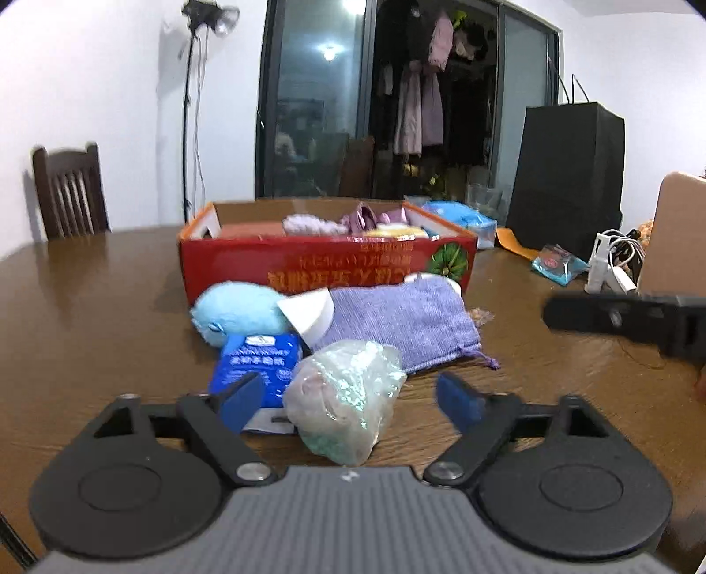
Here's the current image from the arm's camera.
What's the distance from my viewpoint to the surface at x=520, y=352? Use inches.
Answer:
10.9
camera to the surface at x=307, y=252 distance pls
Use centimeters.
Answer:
31.8
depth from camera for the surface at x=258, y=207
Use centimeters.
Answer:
49.9
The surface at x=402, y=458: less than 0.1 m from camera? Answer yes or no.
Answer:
no
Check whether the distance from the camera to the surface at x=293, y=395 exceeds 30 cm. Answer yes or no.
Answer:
no
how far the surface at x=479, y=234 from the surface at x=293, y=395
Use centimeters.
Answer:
50.9
